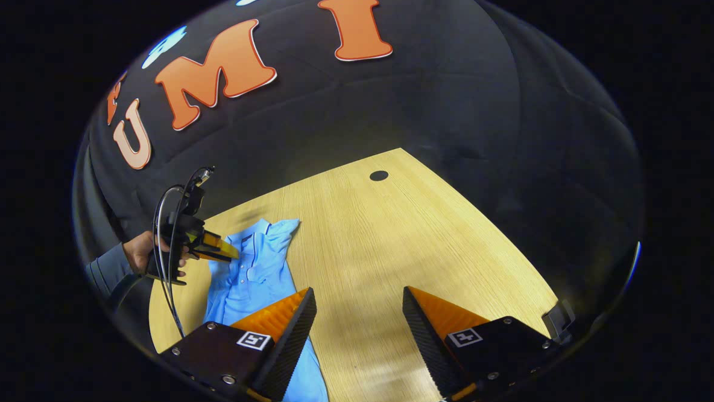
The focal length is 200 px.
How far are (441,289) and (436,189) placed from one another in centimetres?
26.5

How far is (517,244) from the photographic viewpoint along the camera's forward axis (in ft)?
2.006

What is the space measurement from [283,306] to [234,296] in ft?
1.005

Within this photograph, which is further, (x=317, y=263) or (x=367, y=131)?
(x=367, y=131)

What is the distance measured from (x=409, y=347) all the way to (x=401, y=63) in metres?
0.669

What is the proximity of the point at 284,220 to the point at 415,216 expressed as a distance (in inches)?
11.93

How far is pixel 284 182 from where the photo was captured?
61.2 centimetres

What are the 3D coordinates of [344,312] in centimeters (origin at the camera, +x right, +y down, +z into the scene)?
(-1.9, 18.8, 24.6)

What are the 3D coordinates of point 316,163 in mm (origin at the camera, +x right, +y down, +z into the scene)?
(-125, -135, 590)

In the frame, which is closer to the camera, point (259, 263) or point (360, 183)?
point (259, 263)

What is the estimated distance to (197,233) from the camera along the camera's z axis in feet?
0.857

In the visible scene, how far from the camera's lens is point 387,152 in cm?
62.5

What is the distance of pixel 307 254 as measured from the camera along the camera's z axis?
0.360 metres

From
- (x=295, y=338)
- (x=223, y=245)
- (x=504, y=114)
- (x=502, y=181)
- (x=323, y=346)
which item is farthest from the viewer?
(x=502, y=181)

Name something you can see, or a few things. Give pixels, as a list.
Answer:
- grey sleeve (103, 272)

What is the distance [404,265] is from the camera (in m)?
0.292

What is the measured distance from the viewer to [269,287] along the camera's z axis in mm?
296

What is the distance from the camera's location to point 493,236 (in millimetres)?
281
